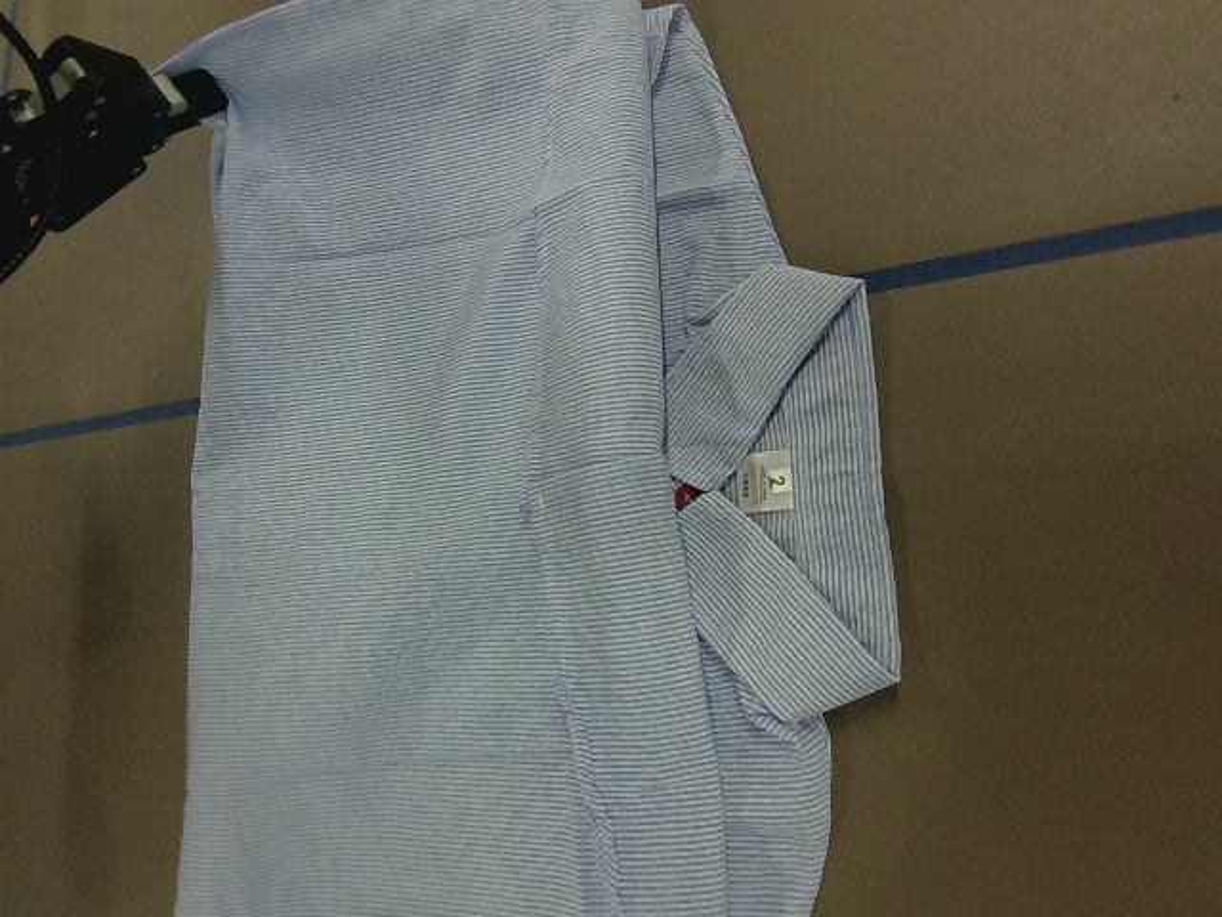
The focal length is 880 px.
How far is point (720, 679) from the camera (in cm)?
36.3
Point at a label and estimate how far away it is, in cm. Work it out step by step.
Location: (766, 472)
Opposite edges: (765, 453), (765, 511)
Apparent size = 511 - 453 = 58 px
True size ≈ 2.4 cm
Distance from the camera = focal length * true size / apparent size = 880 * 2.4 / 58 = 36.4 cm
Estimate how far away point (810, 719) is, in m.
0.342
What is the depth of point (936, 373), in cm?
35.3
